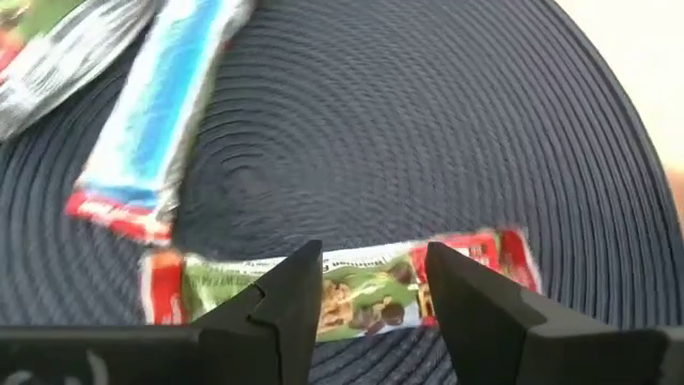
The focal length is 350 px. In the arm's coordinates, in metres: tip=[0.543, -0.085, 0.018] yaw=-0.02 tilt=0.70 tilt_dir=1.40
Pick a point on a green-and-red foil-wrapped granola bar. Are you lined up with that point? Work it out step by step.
Green-and-red foil-wrapped granola bar: at (353, 291)
Where the gripper would land, going straight down: (364, 263)
Error right in the picture: about -0.006 m
Error up in the picture: about -0.011 m
Picture right, in the arm's axes = (cos(yaw), sin(yaw)) = (cos(-0.02), sin(-0.02)) = (1.000, -0.020)
Picture up, in the arm's axes = (-sin(yaw), cos(yaw)) = (0.020, 1.000)
Move = error right * picture right + error up * picture up = -0.006 * (1.000, -0.020) + (-0.011) * (0.020, 1.000) = (-0.006, -0.011) m
Goal = tip + move = (0.543, -0.085) + (-0.006, -0.011) = (0.537, -0.096) m
Distance to move = sqrt((-0.006)^2 + (-0.011)^2) = 0.013 m
Lined up (within 0.02 m)? 0.013 < 0.02, so yes
